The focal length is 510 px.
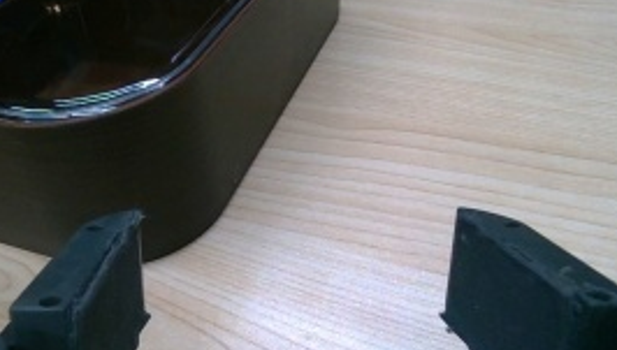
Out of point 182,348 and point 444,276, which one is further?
point 444,276

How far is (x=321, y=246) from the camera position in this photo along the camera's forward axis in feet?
0.597

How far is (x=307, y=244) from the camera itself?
18.3 cm

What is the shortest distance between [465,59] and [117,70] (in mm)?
186

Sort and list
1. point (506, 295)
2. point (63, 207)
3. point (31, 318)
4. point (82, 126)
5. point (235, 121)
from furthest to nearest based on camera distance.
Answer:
point (235, 121), point (63, 207), point (82, 126), point (506, 295), point (31, 318)

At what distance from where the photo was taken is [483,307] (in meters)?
0.090

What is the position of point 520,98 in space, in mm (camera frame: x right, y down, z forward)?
(98, -35, 250)

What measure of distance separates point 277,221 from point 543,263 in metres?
0.123

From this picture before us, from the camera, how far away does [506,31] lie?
30.1 centimetres

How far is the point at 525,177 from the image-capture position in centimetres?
20.9

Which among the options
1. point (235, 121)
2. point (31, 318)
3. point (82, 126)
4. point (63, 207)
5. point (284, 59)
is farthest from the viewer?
point (284, 59)

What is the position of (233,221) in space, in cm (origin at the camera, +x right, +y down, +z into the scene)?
(-2.9, 1.8, 19.2)

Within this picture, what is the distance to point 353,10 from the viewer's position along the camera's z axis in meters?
0.330

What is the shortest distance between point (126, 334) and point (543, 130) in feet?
0.670

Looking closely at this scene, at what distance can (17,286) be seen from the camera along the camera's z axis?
168 mm

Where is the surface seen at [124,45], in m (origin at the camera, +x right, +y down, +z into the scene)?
(-0.098, -0.069, 0.262)

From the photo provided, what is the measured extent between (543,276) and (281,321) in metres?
0.099

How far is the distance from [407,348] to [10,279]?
14.0 centimetres

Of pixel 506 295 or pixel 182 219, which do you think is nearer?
pixel 506 295

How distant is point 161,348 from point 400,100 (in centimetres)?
16.1

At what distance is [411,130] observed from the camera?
233 mm

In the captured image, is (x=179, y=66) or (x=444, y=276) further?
(x=444, y=276)

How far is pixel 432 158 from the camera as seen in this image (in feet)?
0.715
